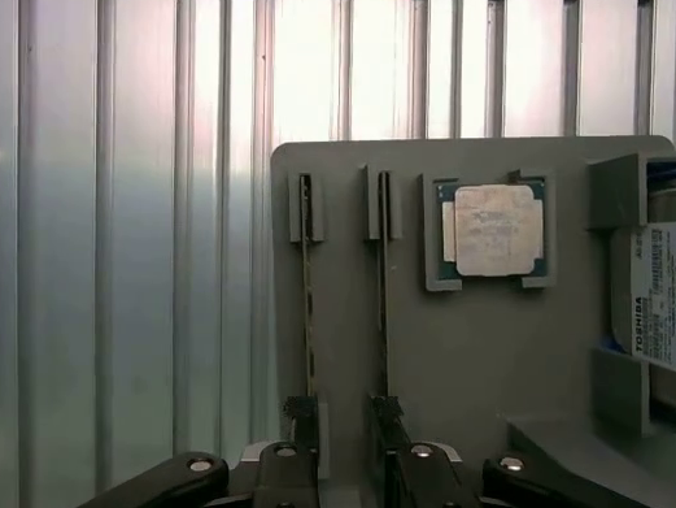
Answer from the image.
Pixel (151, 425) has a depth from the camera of 0.254 m.
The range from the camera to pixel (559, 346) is 0.264 m.
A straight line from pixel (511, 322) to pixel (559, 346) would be 0.028 m long.
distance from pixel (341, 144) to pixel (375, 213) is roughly 0.044 m
